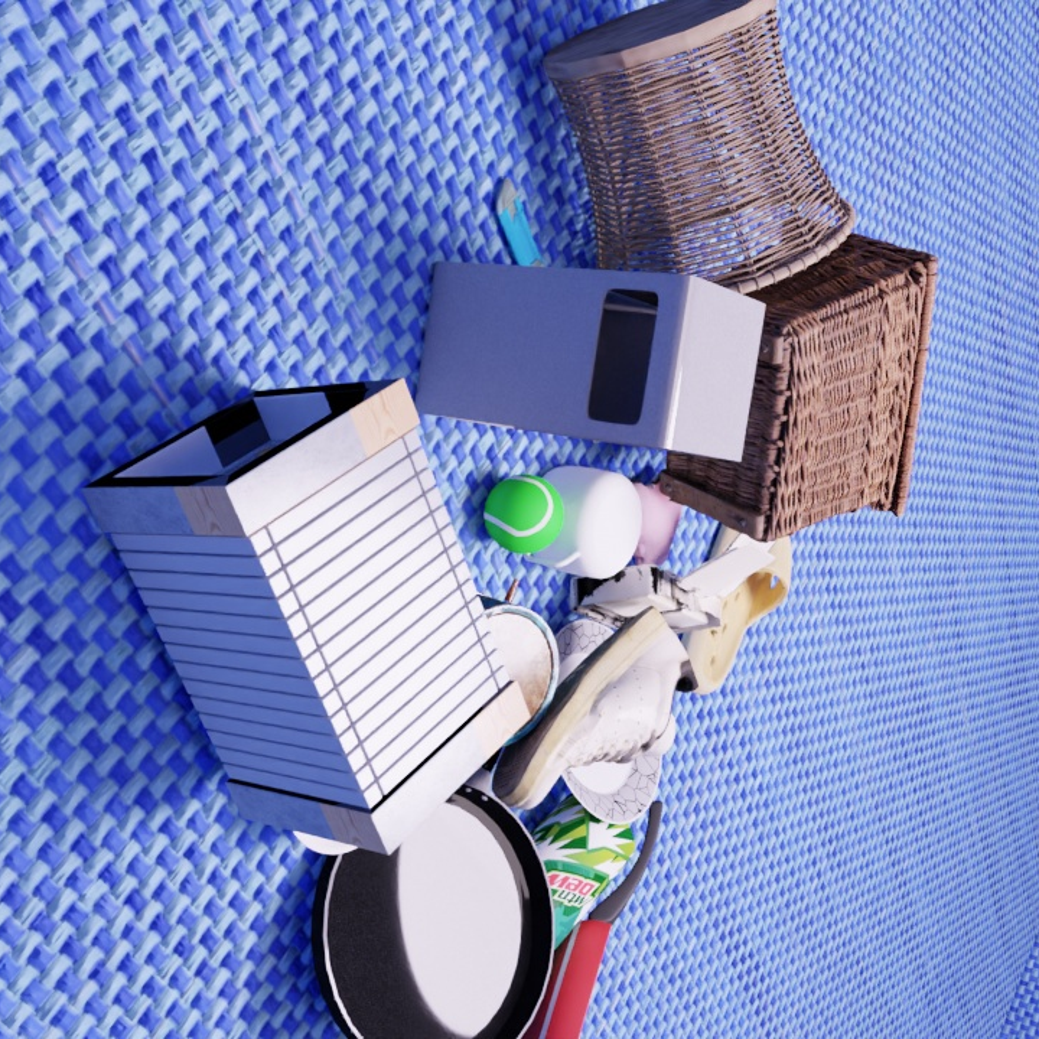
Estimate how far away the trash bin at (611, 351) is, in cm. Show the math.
Edges: (424, 325), (755, 375)
Actual size ≈ 24.7 cm
Apparent size = sqrt((755 - 424)^2 + (375 - 325)^2) = 335 px
Focal length ≈ 1320 px
Depth = focal length * actual size / apparent size = 1320 * 24.7 / 335 = 97.3 cm
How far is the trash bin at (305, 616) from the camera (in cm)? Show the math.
Edges: (194, 423), (398, 847)
Actual size ≈ 29.5 cm
Apparent size = sqrt((398 - 194)^2 + (847 - 423)^2) = 471 px
Depth = focal length * actual size / apparent size = 1320 * 29.5 / 471 = 82.7 cm
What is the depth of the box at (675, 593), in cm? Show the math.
Edges: (577, 613), (776, 557)
Actual size ≈ 19.0 cm
Apparent size = sqrt((776 - 577)^2 + (613 - 557)^2) = 207 px
Depth = focal length * actual size / apparent size = 1320 * 19.0 / 207 = 121.2 cm
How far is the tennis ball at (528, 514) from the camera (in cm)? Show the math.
Edges: (483, 514), (564, 514)
Actual size ≈ 6.6 cm
Apparent size = 564 - 483 = 81 px
Depth = focal length * actual size / apparent size = 1320 * 6.6 / 81 = 107.6 cm
